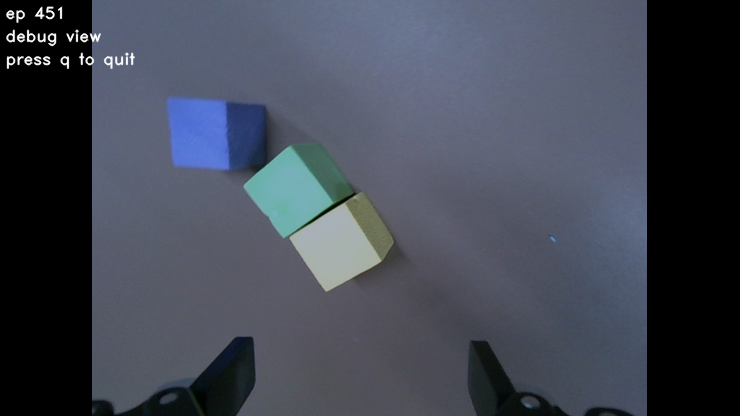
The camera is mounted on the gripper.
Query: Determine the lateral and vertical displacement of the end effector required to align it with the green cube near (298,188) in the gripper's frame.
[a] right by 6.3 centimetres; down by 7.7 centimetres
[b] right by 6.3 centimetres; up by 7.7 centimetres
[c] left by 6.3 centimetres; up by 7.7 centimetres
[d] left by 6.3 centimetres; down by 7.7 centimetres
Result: c
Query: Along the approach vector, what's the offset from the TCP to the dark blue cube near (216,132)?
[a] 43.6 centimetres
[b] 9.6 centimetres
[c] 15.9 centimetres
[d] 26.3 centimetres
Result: c
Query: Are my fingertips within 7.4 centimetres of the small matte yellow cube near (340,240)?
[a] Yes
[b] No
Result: b
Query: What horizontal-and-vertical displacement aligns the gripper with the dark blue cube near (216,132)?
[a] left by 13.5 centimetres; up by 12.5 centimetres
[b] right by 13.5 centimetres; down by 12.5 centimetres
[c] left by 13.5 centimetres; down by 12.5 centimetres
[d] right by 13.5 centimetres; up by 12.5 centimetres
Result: a
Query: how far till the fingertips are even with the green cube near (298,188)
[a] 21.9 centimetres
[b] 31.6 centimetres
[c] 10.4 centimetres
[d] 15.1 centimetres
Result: d
